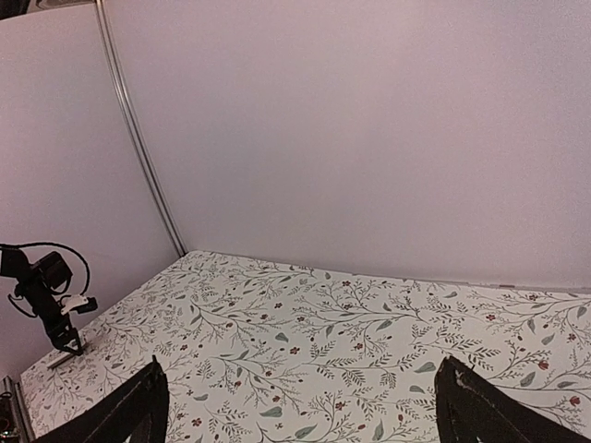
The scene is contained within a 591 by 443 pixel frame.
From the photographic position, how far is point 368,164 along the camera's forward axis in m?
0.546

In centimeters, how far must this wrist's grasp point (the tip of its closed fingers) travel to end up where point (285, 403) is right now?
37.2

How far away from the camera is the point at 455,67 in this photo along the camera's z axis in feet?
1.280

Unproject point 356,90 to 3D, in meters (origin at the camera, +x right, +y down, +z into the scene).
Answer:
(0.101, -0.217, 0.496)

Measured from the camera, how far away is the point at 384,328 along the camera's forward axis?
1.601 ft

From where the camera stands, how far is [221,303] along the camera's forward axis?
68.7 cm

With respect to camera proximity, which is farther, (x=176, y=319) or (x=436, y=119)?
(x=176, y=319)

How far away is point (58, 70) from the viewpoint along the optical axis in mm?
674

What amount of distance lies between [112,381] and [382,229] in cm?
62.6

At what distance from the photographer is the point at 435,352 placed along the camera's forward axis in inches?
16.05

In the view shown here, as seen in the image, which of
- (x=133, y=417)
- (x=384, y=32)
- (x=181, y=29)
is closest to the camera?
(x=133, y=417)

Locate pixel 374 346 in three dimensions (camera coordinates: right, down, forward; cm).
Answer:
(12.1, 19.9, 45.7)

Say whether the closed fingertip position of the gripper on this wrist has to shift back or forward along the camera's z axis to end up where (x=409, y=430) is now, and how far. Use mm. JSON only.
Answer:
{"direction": "forward", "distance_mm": 213}

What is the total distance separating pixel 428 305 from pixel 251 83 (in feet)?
1.787

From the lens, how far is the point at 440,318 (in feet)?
1.523

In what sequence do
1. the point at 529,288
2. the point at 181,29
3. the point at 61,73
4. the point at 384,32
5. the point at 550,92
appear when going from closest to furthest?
the point at 550,92 < the point at 384,32 < the point at 529,288 < the point at 181,29 < the point at 61,73

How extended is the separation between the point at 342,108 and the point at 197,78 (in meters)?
0.378

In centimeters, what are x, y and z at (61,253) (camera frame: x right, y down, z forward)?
(-67.4, 9.7, 72.5)

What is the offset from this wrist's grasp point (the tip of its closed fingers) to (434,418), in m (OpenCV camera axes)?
(0.168, 0.193, 0.217)

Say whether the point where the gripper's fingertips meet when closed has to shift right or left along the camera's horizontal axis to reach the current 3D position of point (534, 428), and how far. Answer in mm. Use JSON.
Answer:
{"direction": "right", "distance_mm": 52}

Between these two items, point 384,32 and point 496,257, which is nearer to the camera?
point 384,32

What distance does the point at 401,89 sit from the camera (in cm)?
45.4

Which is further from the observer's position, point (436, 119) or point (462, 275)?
point (462, 275)

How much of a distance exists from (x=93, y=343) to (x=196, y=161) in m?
0.553

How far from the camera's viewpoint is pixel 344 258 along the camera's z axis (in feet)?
2.221

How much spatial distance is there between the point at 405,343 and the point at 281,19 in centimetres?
59.6

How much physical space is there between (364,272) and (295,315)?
0.602ft
